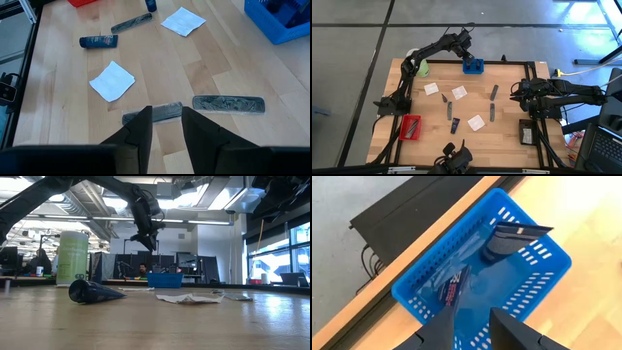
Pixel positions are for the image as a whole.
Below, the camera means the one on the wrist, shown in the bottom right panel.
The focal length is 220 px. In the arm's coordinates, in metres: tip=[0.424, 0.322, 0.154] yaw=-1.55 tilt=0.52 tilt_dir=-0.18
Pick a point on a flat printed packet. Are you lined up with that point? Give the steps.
Flat printed packet: at (455, 286)
Spot straight below the gripper: (445, 314)
Error right in the picture ≈ 0.010 m
Error up in the picture ≈ 0.031 m
Picture right, in the arm's axes = (cos(yaw), sin(yaw)) = (cos(-1.55), sin(-1.55)) = (0.021, -1.000)
Picture up, in the arm's axes = (-sin(yaw), cos(yaw)) = (1.000, 0.021)
Move = error right × picture right + error up × picture up = 0.010 × (0.021, -1.000) + 0.031 × (1.000, 0.021) = (0.031, -0.009) m
Target = tip + move = (0.424, 0.322) + (0.031, -0.009) = (0.455, 0.313) m
Distance to move = √(0.031² + (-0.009)²) = 0.032 m
Lined up (within 0.02 m)? 0.032 ≥ 0.02, so no
